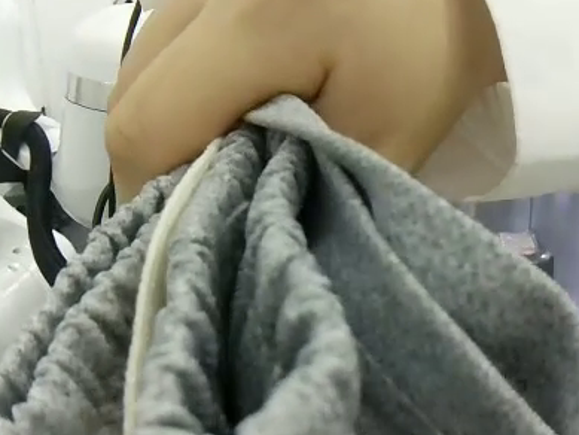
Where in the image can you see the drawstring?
(133, 371)

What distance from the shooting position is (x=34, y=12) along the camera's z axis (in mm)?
3706

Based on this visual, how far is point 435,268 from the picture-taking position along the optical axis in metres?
0.08

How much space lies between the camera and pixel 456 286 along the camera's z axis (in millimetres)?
77

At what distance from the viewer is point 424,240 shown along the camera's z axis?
0.261ft

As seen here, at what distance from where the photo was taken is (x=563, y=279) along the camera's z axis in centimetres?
250.2
